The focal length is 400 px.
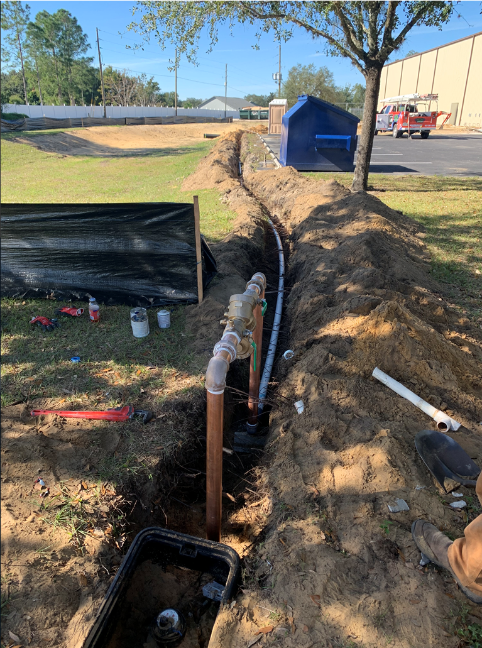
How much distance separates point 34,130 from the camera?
32344mm

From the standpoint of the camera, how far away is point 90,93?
58.2m

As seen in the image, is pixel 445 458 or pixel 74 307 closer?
pixel 445 458

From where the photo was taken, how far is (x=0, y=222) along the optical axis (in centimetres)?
570

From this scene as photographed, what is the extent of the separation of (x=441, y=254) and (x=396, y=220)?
4.74ft

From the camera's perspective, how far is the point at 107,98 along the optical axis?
6191 cm

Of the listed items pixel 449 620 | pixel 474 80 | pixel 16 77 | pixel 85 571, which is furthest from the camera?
pixel 16 77

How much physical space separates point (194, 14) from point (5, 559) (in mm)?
11324

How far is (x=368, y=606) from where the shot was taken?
2053 millimetres

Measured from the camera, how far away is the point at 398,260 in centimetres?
564

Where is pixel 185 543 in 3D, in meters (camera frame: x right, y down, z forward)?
(-0.36, 1.41, 2.59)

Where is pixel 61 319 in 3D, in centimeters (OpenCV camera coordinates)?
(-240, -6, 541)

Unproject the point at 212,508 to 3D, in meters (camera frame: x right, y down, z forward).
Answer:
(-0.20, 1.27, 2.77)

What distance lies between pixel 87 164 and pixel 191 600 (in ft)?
71.2

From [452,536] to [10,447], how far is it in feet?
9.81

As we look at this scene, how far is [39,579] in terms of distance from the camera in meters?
2.31

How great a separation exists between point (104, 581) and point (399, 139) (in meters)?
31.6

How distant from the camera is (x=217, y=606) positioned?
2596 mm

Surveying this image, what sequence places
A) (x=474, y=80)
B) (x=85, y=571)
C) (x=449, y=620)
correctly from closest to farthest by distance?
(x=449, y=620), (x=85, y=571), (x=474, y=80)

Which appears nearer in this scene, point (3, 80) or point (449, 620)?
point (449, 620)

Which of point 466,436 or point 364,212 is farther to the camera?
point 364,212

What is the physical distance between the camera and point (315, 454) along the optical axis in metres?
2.96

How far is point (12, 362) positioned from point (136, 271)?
2.05 metres
